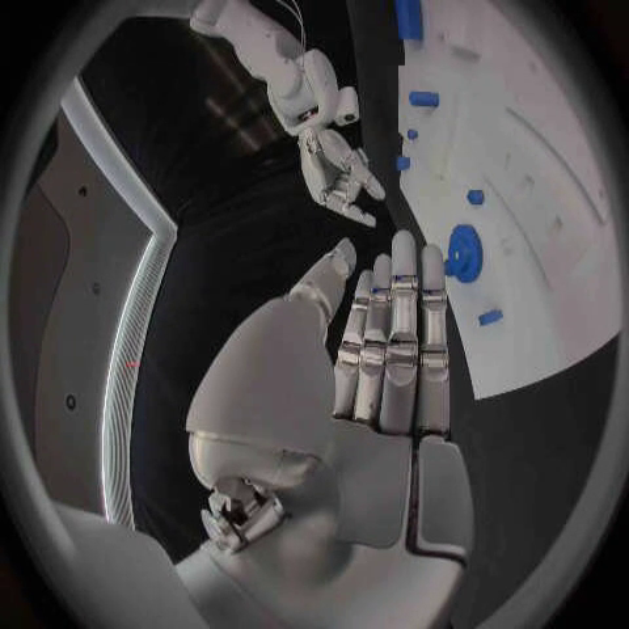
[request] How far from the spot at [237, 244] is the spot at [450, 233]?
(A) 210.3 centimetres
(B) 423.7 centimetres
(C) 853.8 centimetres
(D) 104.3 centimetres
[reply] D
[request] How far back from the lens is the spot at [311, 245]?
(A) 83.0 centimetres
(B) 42.3 centimetres
(C) 21.6 centimetres
[reply] A
[request] Find the distance between the spot at [279, 278] and the spot at [447, 265].
(A) 70.4 centimetres
(B) 32.1 centimetres
[reply] A
[request] Distance from the spot at [311, 245] to the spot at [209, 239]?
(A) 79.6 centimetres
(B) 152.2 centimetres
(C) 291.0 centimetres
[reply] A
[request] depth of the spot at [447, 265]
(A) 11.5 centimetres
(B) 34.8 centimetres
(C) 20.0 centimetres
[reply] C
